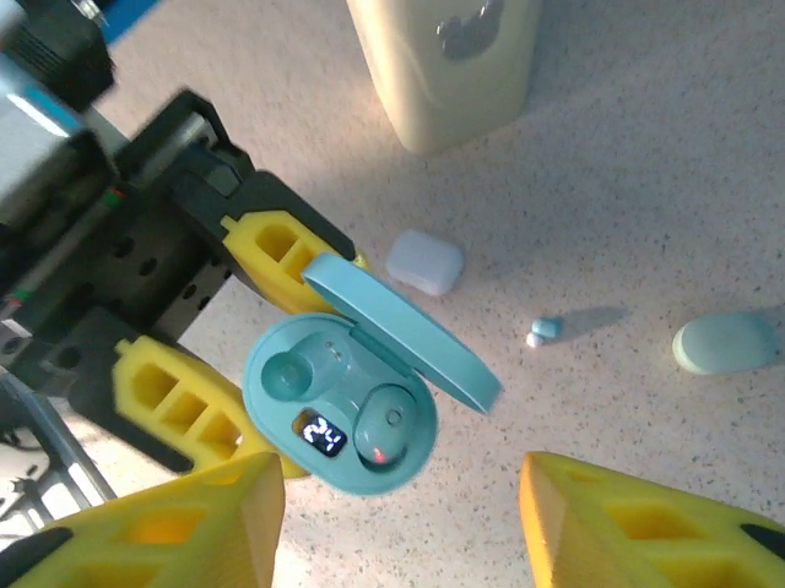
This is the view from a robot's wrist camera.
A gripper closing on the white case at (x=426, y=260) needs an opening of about 2.4 inches.
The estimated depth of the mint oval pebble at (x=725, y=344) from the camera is 12.6 inches.
